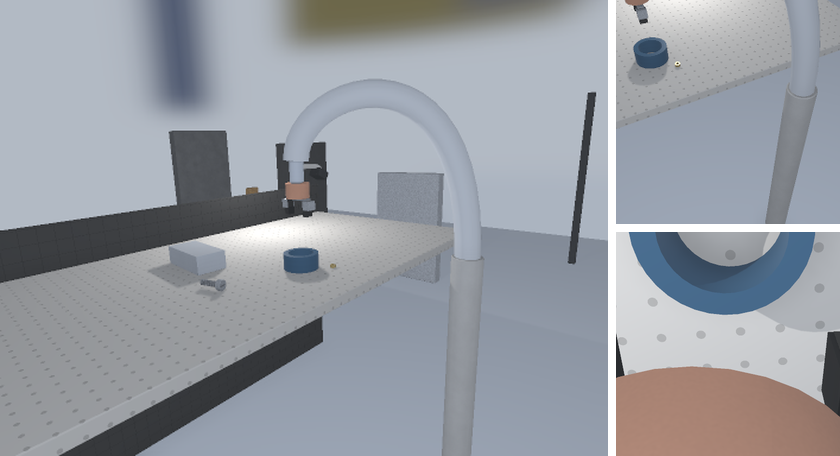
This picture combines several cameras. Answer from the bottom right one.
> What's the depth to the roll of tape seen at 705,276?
0.252 m
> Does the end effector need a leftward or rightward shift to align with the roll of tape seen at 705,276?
left
